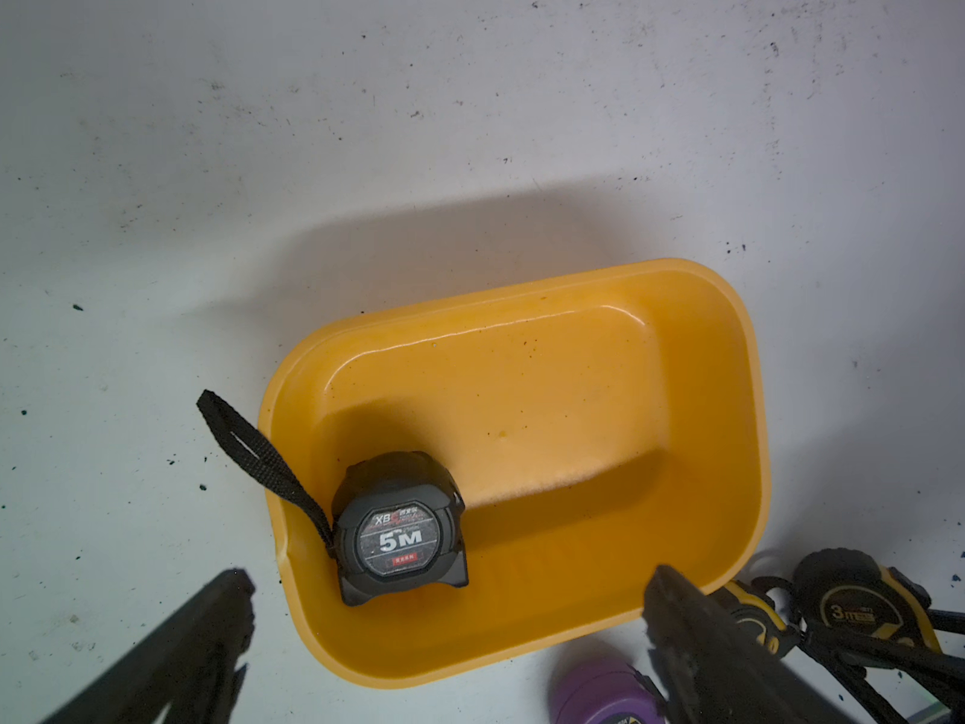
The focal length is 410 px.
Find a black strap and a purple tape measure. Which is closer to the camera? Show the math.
Black strap: pixel (240, 441), depth ≈ 17.0 cm
Purple tape measure: pixel (602, 695), depth ≈ 26.1 cm
Compare the depths: 17.0 < 26.1
Closer to the camera: black strap
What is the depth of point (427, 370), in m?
0.24
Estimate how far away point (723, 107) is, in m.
0.27
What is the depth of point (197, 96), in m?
0.22
